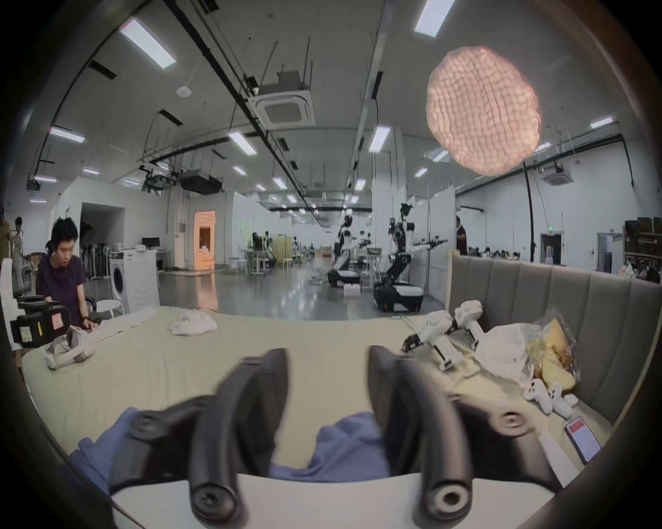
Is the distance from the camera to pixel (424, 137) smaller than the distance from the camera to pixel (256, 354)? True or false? False
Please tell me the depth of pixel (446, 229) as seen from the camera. Roughly 256 centimeters
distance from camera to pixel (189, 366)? Roughly 48 centimeters
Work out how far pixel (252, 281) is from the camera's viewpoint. Roughly 473 centimeters
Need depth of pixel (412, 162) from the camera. Roughly 624 centimeters
